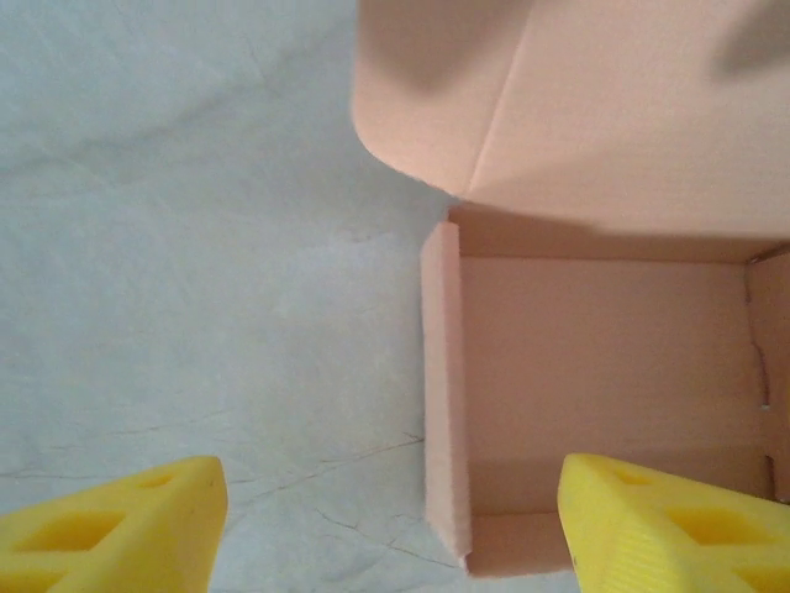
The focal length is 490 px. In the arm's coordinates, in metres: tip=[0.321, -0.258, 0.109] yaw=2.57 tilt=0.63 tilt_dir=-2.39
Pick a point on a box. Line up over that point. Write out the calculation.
Box: at (607, 271)
Spot straight below the gripper: (348, 428)
Gap right in the image: about 0.108 m
Gap up in the image: about 0.061 m
Image right, in the arm's axes = (cos(yaw), sin(yaw)) = (cos(2.57), sin(2.57)) = (-0.841, 0.541)
Image up, in the arm's axes = (-sin(yaw), cos(yaw)) = (-0.541, -0.841)
Move = gap right * image right + gap up * image up = 0.108 * (-0.841, 0.541) + 0.061 * (-0.541, -0.841) = (-0.124, 0.007) m
New position = tip + move = (0.321, -0.258) + (-0.124, 0.007) = (0.197, -0.251) m
Distance to move = sqrt((-0.124)^2 + 0.007^2) = 0.124 m
Lined up to begin with (within 0.02 m)? 0.124 >= 0.02, so no
